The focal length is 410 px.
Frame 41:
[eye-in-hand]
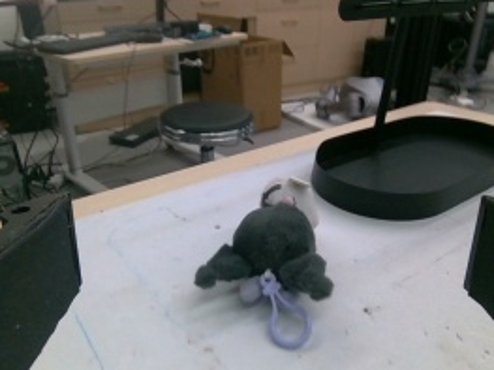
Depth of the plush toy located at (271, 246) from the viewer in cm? approximately 28.6 centimeters
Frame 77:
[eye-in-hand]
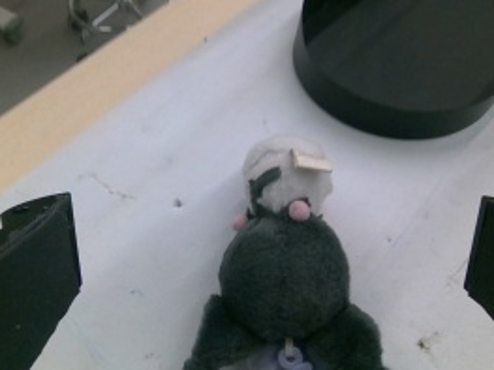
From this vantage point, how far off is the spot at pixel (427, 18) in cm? approximately 33.6 centimeters
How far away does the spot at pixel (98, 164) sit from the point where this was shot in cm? approximately 26.8 centimeters
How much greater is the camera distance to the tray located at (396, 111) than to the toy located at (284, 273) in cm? approximately 7.7 centimeters
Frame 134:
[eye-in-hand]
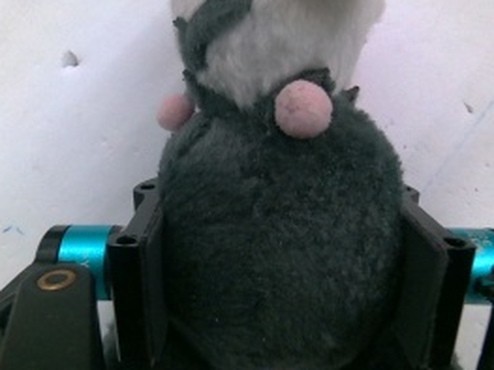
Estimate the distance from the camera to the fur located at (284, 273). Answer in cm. approximately 7.4 centimeters
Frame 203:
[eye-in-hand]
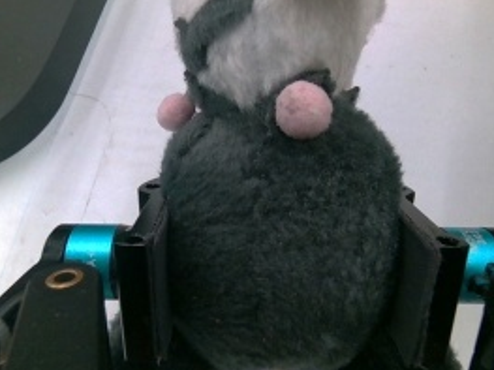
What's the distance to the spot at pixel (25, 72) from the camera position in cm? approximately 27.3 centimeters
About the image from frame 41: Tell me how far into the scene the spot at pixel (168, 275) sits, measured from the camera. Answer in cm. approximately 32.5 centimeters
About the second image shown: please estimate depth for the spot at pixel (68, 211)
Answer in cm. approximately 8.7 centimeters
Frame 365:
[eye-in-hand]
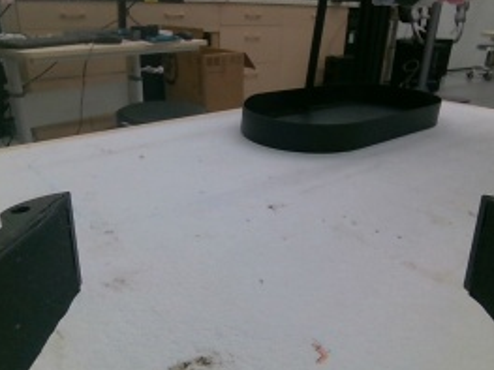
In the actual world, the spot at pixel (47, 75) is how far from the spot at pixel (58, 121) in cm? approximately 20.9 centimeters
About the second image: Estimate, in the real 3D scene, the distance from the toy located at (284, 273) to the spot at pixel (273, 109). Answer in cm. approximately 14.6 centimeters
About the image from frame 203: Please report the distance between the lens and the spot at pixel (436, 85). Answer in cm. approximately 25.5 centimeters
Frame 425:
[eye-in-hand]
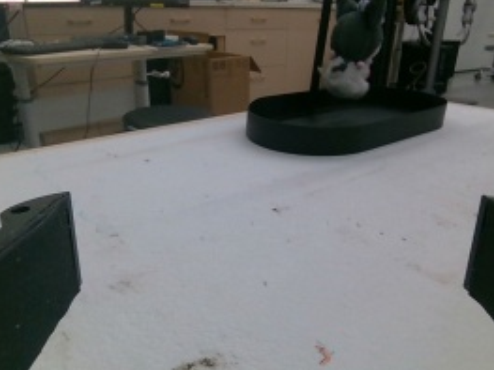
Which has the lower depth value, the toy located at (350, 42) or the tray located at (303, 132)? the tray
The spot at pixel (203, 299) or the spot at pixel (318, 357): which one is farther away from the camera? the spot at pixel (203, 299)
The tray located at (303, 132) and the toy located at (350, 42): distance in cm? approximately 19.0 centimeters
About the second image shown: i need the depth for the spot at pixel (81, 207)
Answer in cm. approximately 25.2 centimeters
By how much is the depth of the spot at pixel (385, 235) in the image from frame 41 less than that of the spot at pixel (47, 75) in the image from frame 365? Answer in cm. 143.5 centimeters
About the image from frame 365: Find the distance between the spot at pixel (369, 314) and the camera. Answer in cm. approximately 19.9 centimeters
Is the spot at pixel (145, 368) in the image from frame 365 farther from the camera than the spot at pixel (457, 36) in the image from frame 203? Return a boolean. false
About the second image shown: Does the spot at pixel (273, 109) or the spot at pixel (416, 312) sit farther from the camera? the spot at pixel (273, 109)
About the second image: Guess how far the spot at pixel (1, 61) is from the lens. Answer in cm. approximately 119.9 centimeters
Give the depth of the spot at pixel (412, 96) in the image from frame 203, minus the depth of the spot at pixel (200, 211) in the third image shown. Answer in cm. 17.6 centimeters
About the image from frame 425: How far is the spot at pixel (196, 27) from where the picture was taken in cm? approximately 264.6 centimeters
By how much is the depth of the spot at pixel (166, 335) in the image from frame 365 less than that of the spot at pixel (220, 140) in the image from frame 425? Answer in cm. 28.0 centimeters
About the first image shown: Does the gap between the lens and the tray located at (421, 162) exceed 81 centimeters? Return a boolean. false
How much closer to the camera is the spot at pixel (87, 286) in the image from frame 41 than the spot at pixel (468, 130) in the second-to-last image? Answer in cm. 20.3 centimeters
